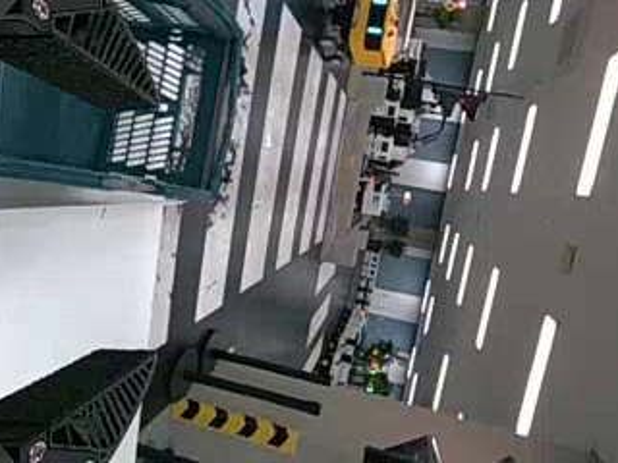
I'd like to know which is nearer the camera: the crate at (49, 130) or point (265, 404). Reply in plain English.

The crate at (49, 130) is nearer the lens.

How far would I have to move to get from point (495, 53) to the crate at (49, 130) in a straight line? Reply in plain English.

I'd say 1153 cm.

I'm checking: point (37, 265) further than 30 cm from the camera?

Yes.

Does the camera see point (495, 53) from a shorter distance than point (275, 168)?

No.

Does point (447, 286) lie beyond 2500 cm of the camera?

No.

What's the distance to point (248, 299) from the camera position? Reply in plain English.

That's 363 cm.

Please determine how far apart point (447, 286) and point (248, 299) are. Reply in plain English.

Estimated: 811 cm.

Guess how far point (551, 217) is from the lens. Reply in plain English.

Approximately 444 cm.

